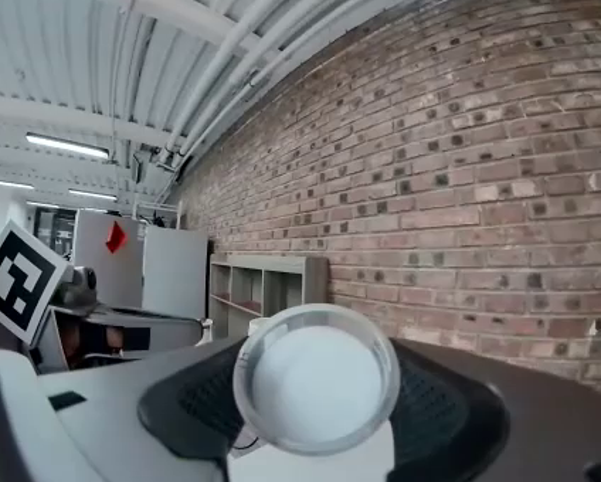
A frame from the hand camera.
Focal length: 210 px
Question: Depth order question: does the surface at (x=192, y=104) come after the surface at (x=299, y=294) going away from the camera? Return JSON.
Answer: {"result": true}

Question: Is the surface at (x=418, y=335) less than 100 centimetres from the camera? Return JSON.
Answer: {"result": true}

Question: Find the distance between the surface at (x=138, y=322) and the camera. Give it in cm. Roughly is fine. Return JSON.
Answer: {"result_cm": 15}

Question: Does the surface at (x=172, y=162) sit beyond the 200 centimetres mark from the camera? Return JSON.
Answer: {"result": true}

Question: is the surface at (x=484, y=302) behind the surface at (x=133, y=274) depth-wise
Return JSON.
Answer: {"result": false}

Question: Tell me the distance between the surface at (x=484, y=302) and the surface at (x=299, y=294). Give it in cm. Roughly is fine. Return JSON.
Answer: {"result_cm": 69}

